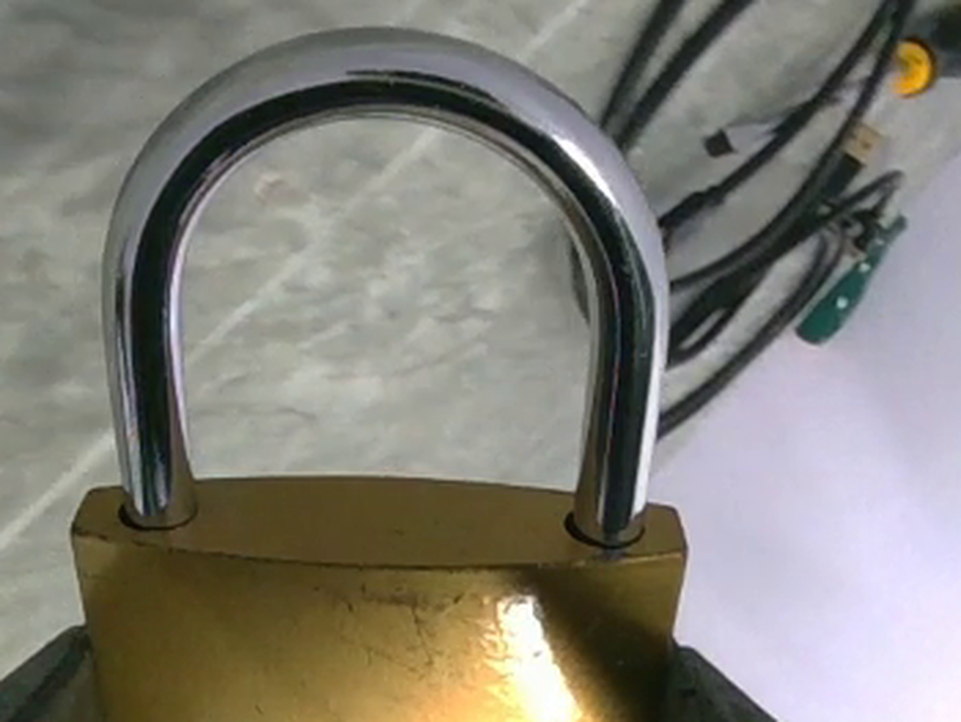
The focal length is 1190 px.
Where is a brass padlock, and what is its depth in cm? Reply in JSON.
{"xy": [380, 641], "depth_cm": 12.8}
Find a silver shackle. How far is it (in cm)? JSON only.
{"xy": [341, 75], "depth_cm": 10.8}
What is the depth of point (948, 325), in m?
0.670
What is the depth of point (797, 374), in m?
0.712
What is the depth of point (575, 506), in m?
0.131
